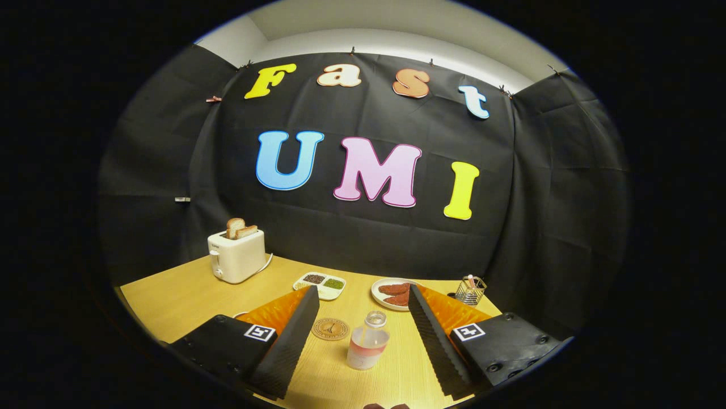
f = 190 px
Operator: how far away is the bottle at (368, 341) from the camera in this shot
Give it in millimeters. No need to be exact. Format: JSON
Robot: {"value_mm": 218}
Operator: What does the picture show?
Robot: A fisheye view of a two-jawed gripper over a wooden table with a toaster, a bottle and food dishes, in front of a black curtain with colourful letters.
Operator: What's the depth to the coaster at (330, 328) (millimeters)? No need to be exact. Format: JSON
Robot: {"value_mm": 344}
Operator: How much farther off is point (311, 93) than point (244, 241) (millimeters)? No need to be exact. Format: JSON
Robot: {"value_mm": 217}
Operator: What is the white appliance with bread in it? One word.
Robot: Toaster
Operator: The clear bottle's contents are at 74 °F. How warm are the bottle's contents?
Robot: 74 °F
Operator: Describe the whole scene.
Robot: A wooden table stands in front of black curtains that carry large colourful letters reading "Fast UMI". On it are a white toaster with bread, a white divided dish, a plate of reddish-brown food, a round coaster, a clear bottle and a small wire holder. Two black and orange gripper jaws with square markers reach in from the bottom.
